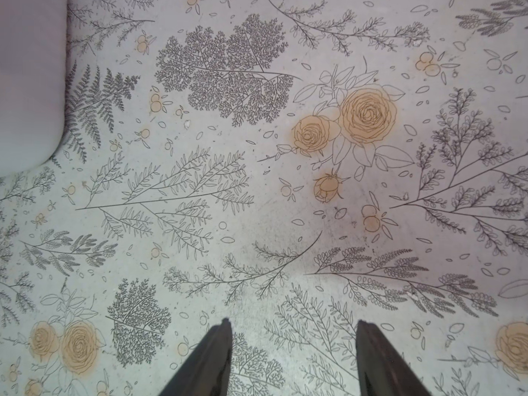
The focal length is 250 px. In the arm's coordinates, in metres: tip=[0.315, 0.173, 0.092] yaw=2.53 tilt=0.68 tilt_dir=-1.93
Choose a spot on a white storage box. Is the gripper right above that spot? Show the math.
White storage box: pixel (9, 135)
Spot straight below the gripper: (315, 300)
Offset right in the picture ≈ -0.243 m
Offset up in the picture ≈ 0.115 m
Picture right, in the arm's axes = (cos(yaw), sin(yaw)) = (cos(2.53), sin(2.53)) = (-0.819, 0.574)
Picture up, in the arm's axes = (-sin(yaw), cos(yaw)) = (-0.574, -0.819)
Move = offset right × picture right + offset up × picture up = -0.243 × (-0.819, 0.574) + 0.115 × (-0.574, -0.819) = (0.133, -0.234) m
New position = tip + move = (0.315, 0.173) + (0.133, -0.234) = (0.448, -0.061) m
Distance to move = √(0.133² + (-0.234)²) = 0.269 m
Lined up (within 0.02 m)? 0.269 ≥ 0.02, so no
